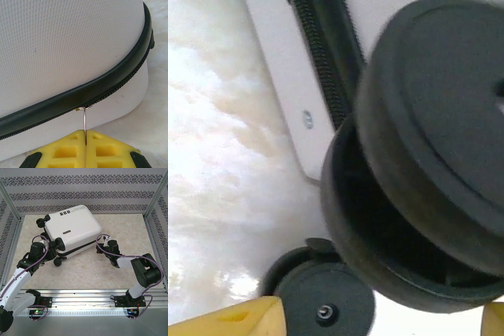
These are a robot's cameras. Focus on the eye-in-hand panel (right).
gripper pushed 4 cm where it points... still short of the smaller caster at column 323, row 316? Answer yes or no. Yes
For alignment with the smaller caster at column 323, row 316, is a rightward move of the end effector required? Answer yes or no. No
